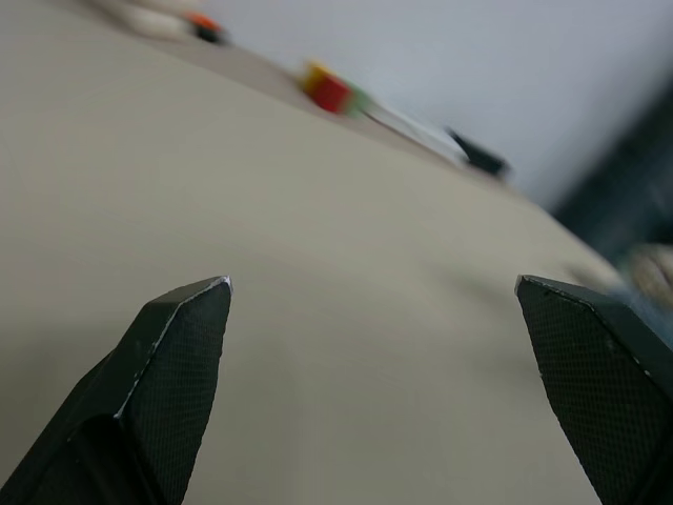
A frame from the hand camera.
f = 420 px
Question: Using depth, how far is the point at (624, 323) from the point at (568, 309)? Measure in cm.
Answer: About 1.2 cm, straight-line.

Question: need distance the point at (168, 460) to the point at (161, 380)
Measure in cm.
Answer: roughly 1.4 cm

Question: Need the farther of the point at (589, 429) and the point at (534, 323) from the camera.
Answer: The more distant is the point at (534, 323).

